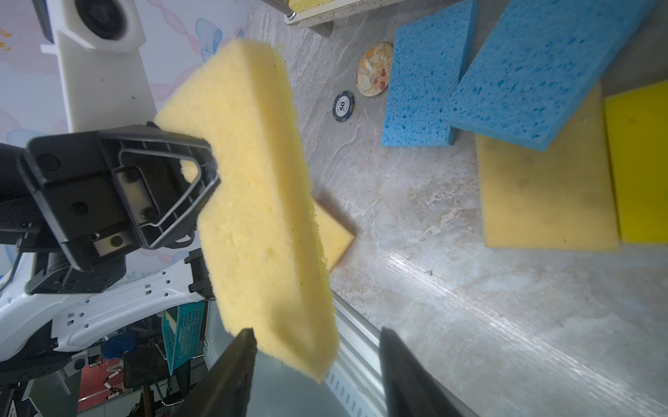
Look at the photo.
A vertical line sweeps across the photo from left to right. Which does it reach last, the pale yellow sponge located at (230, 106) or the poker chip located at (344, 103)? the poker chip
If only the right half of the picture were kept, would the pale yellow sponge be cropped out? yes
